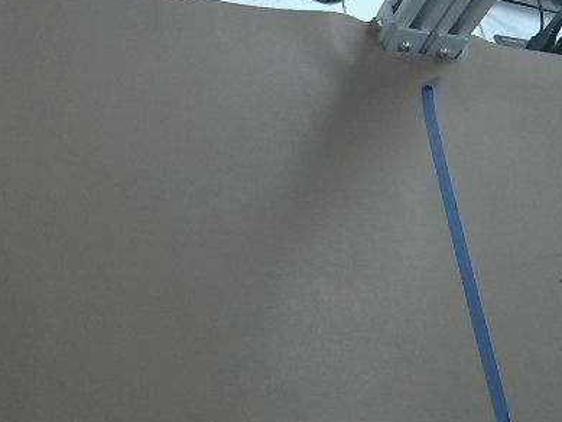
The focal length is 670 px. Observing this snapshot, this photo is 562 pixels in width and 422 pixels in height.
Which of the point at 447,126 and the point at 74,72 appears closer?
the point at 74,72

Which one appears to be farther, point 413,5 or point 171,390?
point 413,5

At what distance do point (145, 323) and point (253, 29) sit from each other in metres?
0.24

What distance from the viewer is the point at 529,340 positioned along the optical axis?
432mm

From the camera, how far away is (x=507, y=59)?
1.865 feet

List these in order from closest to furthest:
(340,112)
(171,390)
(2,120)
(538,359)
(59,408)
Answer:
1. (59,408)
2. (171,390)
3. (2,120)
4. (538,359)
5. (340,112)

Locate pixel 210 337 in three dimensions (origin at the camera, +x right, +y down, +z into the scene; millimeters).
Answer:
(-39, 70, 367)

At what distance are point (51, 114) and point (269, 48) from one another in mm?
167

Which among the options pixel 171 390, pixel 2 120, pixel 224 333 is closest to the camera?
pixel 171 390

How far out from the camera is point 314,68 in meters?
0.50

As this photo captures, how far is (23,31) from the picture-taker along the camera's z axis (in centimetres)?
43.4

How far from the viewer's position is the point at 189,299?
0.38m

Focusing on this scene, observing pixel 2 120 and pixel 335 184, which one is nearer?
pixel 2 120

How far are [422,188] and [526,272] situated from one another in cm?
8.9

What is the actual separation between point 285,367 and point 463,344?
118 mm

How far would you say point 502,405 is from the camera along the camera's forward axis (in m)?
0.40

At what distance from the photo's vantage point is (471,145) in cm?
50.6

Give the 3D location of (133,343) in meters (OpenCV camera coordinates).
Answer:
(-0.079, 0.071, 0.352)

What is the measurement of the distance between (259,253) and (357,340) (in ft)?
0.25

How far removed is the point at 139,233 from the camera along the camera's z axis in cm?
38.6

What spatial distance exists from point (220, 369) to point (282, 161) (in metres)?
0.15

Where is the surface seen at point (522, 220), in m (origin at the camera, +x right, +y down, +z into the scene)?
(0.169, 0.007, 0.484)

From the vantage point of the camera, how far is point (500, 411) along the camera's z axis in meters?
0.40
